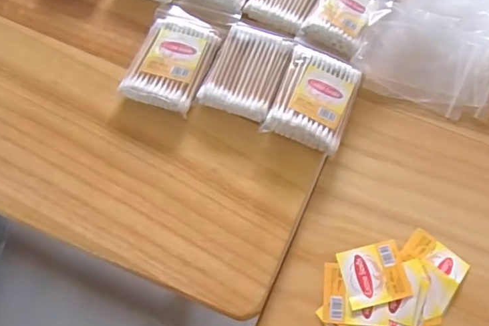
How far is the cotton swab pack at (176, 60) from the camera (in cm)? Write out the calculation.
Opposite edges: (193, 15), (146, 104)
True size ≈ 8.1 cm
Size in pixels = sqrt((193 - 146)^2 + (104 - 15)^2) = 101 px
Focal length ≈ 480 px
Distance from the camera = focal length * true size / size in pixels = 480 * 8.1 / 101 = 38.5 cm
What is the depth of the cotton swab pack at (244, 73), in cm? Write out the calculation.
Opposite edges: (262, 30), (228, 112)
True size ≈ 7.1 cm
Size in pixels = sqrt((262 - 228)^2 + (112 - 30)^2) = 89 px
Distance from the camera = focal length * true size / size in pixels = 480 * 7.1 / 89 = 38.3 cm
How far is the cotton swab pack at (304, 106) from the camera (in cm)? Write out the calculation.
Opposite edges: (330, 56), (297, 142)
True size ≈ 7.1 cm
Size in pixels = sqrt((330 - 297)^2 + (142 - 56)^2) = 92 px
Distance from the camera = focal length * true size / size in pixels = 480 * 7.1 / 92 = 37.0 cm
